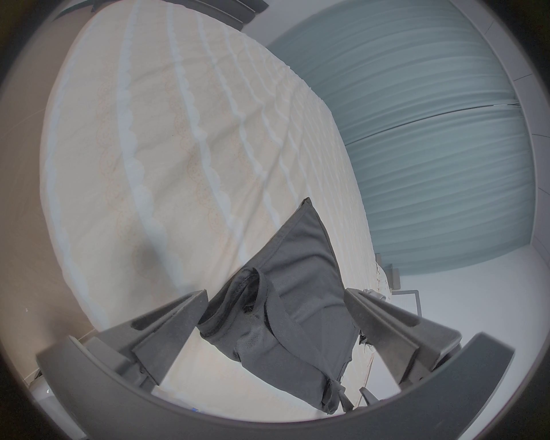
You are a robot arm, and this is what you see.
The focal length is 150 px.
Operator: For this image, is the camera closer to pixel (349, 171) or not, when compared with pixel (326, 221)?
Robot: Nope.
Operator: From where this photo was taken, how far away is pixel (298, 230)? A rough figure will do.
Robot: The range from the camera to pixel (298, 230) is 10 inches.
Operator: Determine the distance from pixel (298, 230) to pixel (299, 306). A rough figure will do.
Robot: Pixel (299, 306) lies at a distance from pixel (298, 230) of about 5 inches.
